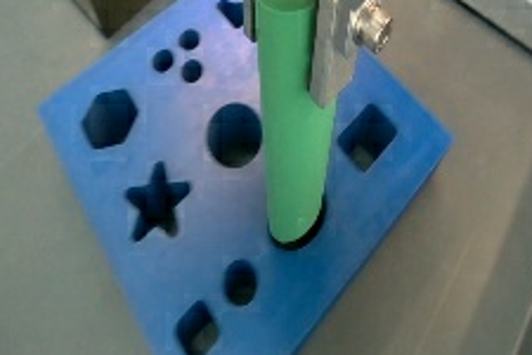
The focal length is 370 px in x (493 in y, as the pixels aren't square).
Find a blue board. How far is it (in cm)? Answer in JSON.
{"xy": [221, 308], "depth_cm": 22.7}
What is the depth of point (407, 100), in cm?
29.0
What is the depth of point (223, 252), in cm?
24.1
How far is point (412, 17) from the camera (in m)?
0.394
